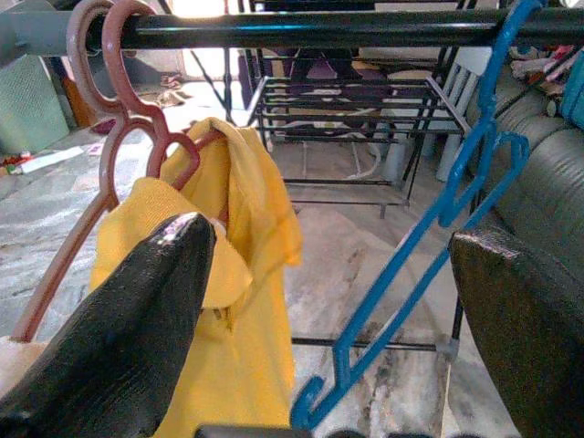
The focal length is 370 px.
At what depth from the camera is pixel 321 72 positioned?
1103 mm

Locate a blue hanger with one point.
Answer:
(456, 200)

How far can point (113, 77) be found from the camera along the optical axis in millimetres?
197

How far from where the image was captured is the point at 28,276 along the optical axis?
115.2 centimetres

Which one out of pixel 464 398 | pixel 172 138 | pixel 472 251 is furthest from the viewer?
pixel 464 398

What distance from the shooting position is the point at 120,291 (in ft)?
0.22

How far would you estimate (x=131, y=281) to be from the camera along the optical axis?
0.07 metres

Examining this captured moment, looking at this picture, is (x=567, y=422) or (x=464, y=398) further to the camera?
(x=464, y=398)

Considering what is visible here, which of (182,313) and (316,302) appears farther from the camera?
(316,302)

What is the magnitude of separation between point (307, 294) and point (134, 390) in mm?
1062

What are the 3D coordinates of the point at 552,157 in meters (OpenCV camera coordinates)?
(0.701, -0.156, 0.991)

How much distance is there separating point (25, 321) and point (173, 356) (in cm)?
14.1

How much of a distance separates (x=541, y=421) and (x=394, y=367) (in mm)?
934

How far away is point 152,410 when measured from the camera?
0.230 ft

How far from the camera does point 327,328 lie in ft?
3.30

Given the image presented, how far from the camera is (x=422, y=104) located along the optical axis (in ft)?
3.69

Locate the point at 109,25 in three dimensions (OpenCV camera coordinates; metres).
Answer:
(-0.095, -0.099, 0.190)

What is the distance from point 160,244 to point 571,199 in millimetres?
1099
